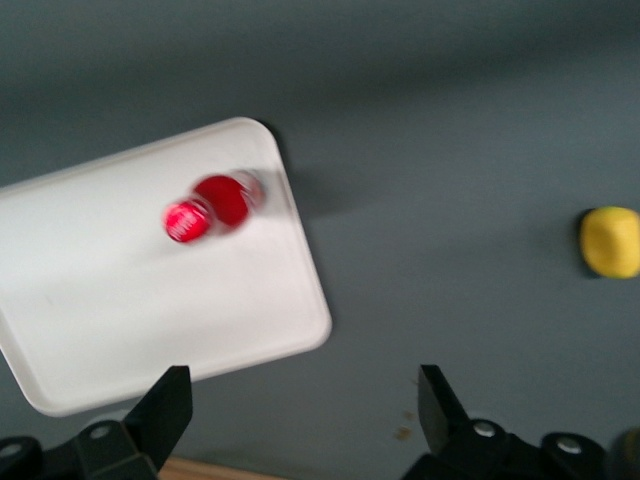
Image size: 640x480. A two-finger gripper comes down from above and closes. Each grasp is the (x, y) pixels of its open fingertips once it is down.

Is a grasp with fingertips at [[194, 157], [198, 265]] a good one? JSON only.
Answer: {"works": true}

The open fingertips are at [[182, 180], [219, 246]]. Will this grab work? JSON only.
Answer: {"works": true}

